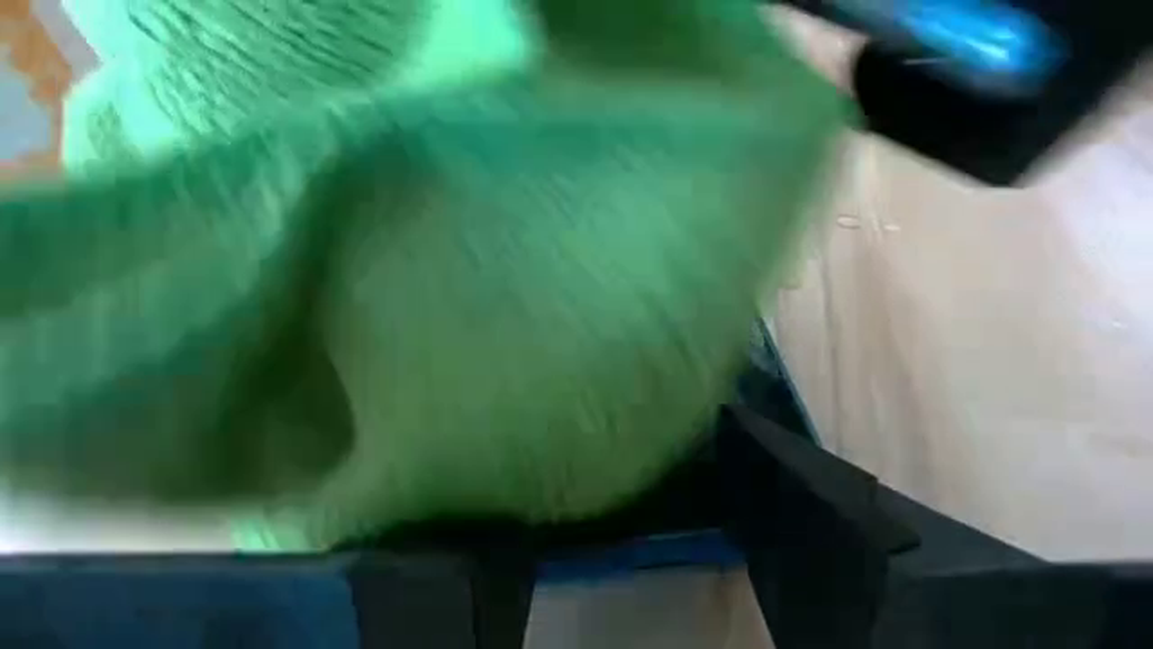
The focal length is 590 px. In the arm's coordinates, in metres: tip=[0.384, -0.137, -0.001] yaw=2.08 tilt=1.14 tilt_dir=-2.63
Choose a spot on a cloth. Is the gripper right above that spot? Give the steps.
Cloth: pixel (393, 255)
Spot straight below the gripper: (635, 432)
Gap right in the image ≈ -0.030 m
Gap up in the image ≈ -0.014 m, after correcting for the viewing angle (in raw pixels, the point is above the landing spot)
Image right, in the arm's axes = (cos(yaw), sin(yaw)) = (cos(2.08), sin(2.08)) = (-0.487, 0.873)
Image up, in the arm's axes = (-sin(yaw), cos(yaw)) = (-0.873, -0.487)
Move = gap right × image right + gap up × image up = -0.030 × (-0.487, 0.873) + (-0.014) × (-0.873, -0.487) = (0.027, -0.019) m
New position = tip + move = (0.384, -0.137) + (0.027, -0.019) = (0.411, -0.156) m
Distance to move = √(0.027² + (-0.019)²) = 0.033 m
Lined up (within 0.02 m)? 0.033 ≥ 0.02, so no
